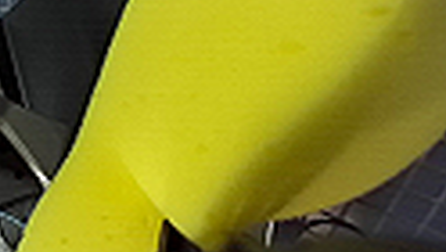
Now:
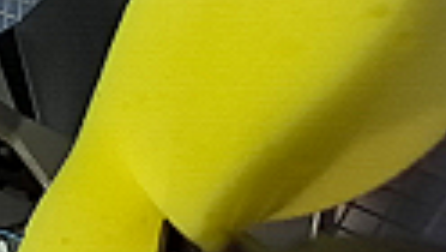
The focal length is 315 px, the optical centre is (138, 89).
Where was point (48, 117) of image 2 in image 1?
[36, 104]
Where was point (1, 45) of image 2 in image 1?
out of view
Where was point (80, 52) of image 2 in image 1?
[67, 43]
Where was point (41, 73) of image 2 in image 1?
[30, 64]
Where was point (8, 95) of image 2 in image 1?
out of view
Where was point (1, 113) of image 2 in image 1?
out of view
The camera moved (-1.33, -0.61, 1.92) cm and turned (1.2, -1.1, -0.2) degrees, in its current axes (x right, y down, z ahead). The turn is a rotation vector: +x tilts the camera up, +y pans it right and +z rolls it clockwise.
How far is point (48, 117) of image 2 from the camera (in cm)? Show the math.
Match in image 1: (36, 104)
Lens distortion: small
Corrected for the turn = (36, 104) rotated by (-1.2, 1.1, 0.2) degrees = (42, 110)
Parallax in y = 110 - 117 = -7 px, too small to triangulate
Estimated depth ≈ 49.5 cm
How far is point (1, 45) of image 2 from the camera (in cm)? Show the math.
Match in image 1: out of view, so can't triangulate
Estimated depth ≈ 51.5 cm
